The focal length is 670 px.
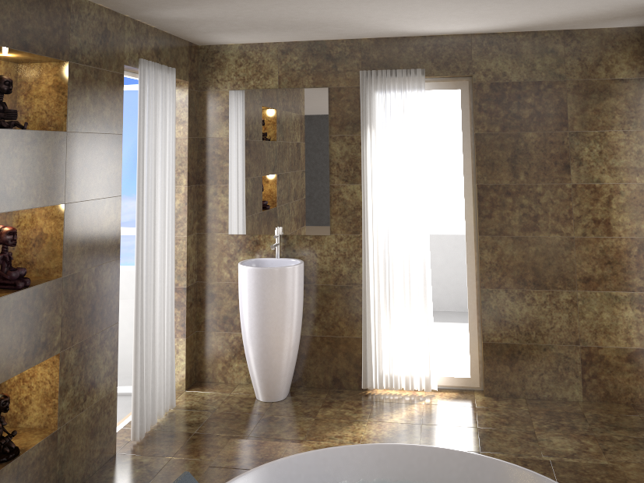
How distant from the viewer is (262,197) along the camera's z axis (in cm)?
507

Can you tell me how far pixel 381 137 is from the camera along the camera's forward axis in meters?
4.81

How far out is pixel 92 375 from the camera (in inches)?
151

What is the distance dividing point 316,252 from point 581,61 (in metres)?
2.32

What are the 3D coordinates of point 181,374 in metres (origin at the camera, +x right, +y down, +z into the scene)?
(-1.00, 0.91, 5.15)

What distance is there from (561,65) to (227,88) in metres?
2.45

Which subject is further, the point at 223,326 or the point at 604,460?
the point at 223,326

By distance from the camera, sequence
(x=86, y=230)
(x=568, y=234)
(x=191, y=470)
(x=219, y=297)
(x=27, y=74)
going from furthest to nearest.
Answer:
(x=219, y=297), (x=568, y=234), (x=191, y=470), (x=86, y=230), (x=27, y=74)

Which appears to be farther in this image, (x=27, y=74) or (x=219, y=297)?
(x=219, y=297)

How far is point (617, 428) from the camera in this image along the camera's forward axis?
14.5ft

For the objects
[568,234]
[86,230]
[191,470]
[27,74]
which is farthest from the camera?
[568,234]

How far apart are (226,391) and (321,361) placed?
69 centimetres

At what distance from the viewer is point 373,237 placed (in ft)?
16.2

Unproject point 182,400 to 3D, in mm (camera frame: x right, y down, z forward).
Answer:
(-948, 1041, 4985)

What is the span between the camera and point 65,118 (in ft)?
11.0

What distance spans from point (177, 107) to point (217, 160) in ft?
1.66

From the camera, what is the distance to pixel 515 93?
4.63m

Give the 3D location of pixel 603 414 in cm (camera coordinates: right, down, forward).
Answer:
(178, 105, 462)

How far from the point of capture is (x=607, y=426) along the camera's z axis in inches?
175

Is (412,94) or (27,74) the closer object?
(27,74)

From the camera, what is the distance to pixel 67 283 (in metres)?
3.52

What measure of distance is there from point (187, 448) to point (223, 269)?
4.43 ft

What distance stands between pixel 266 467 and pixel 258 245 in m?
1.92
